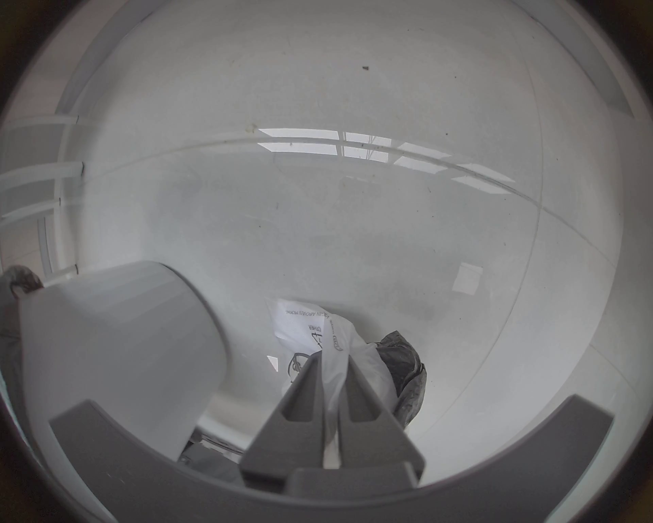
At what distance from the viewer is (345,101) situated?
0.319ft

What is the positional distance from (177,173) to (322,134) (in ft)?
0.45

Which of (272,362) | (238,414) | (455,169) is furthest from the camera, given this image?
(238,414)

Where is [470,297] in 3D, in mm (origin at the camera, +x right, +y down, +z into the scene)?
(124, 31, 124)

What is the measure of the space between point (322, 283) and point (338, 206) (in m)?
0.06

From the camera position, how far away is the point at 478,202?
10.5 centimetres

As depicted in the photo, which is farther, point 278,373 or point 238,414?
point 238,414

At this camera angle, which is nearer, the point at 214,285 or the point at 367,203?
the point at 367,203

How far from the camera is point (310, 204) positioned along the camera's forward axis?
12.0 centimetres

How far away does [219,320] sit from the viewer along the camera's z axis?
0.526ft

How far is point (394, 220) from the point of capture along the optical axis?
0.12 metres

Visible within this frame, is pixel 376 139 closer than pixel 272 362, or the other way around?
pixel 376 139

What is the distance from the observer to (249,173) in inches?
4.63

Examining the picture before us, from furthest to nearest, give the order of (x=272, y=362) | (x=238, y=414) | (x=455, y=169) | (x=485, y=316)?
(x=238, y=414) → (x=272, y=362) → (x=485, y=316) → (x=455, y=169)

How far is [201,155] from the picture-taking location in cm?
11.7

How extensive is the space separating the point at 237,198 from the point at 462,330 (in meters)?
0.23

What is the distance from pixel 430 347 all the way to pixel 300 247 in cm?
14.7

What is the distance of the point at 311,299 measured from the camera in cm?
13.8

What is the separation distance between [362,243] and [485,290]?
120 mm

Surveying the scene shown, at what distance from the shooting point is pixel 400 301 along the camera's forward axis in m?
0.13

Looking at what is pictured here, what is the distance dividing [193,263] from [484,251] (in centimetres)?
25.8

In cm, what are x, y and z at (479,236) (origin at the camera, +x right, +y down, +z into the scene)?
(12.0, -2.0, 11.1)

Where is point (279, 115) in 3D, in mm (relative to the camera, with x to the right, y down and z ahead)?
(-35, -107, 104)
